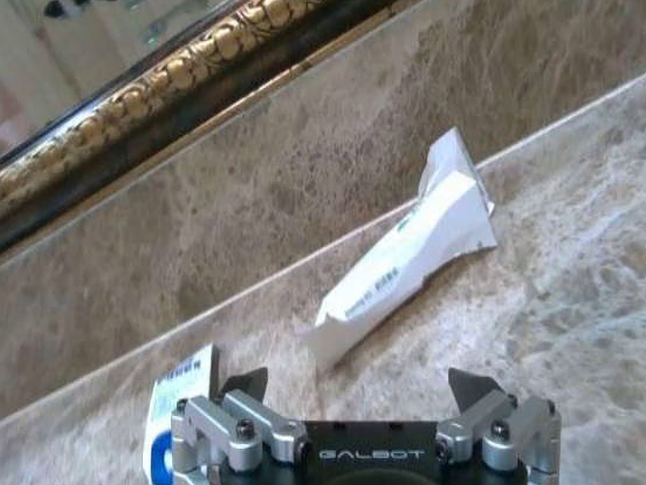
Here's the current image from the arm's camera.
(1) Please verify whether the lens is less than 20cm from the point at 80,463. True or false?
Solution: False
(2) Give me the range from the camera to the point at 357,431.
Solution: Approximately 13cm
(3) depth of the white tube at 412,248
Solution: Approximately 27cm
(4) How far does the point at 80,463 sit from the white tube at 412,248?
Solution: Approximately 34cm
(5) The point at 160,280 is how far from the point at 497,176?
Solution: Approximately 32cm
(6) How far away from the viewer does the point at 136,211 sit?
Solution: Approximately 34cm
(7) Quick one: the point at 160,280 nearer the lens than the point at 579,161? True or false?
Solution: False
